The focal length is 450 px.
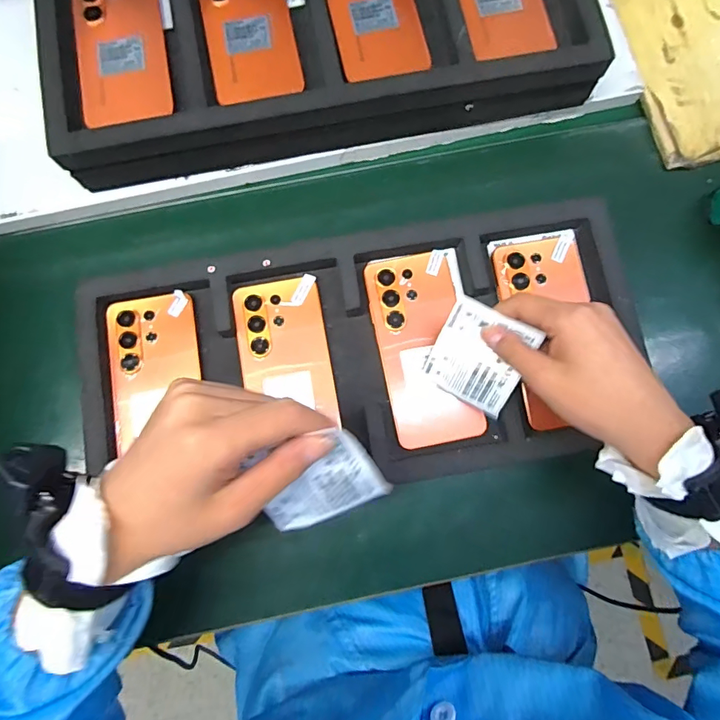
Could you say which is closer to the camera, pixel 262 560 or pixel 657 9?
pixel 262 560

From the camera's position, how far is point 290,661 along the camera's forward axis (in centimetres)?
45.3

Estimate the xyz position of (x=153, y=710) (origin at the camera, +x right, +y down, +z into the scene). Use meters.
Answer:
(-0.470, 0.797, 1.029)

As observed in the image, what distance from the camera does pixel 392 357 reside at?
1.320 ft

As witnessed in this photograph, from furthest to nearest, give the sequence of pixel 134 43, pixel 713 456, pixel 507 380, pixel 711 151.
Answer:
pixel 711 151
pixel 134 43
pixel 507 380
pixel 713 456

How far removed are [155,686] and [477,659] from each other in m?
1.026

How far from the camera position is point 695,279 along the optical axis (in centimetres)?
44.9

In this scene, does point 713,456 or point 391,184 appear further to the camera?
point 391,184

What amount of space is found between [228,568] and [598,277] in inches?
16.25

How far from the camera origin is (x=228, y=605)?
0.378 meters

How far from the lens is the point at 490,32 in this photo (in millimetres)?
406

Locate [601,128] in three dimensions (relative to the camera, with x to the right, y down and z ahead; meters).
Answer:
(0.245, -0.235, 0.458)

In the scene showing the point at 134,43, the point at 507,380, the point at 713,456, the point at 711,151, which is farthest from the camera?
the point at 711,151

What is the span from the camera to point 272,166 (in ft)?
1.450

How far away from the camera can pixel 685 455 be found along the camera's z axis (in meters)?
0.285

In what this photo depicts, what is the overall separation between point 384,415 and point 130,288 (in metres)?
0.253

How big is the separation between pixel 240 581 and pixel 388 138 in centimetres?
42.4

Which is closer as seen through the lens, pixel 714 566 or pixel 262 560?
pixel 714 566

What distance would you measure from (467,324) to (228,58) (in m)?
0.314

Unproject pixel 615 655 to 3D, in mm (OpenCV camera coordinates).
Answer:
(618, 714, 1093)

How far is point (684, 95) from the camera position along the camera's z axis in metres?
0.456

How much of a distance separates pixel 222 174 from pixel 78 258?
0.532 ft

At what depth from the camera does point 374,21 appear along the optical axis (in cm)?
40.6
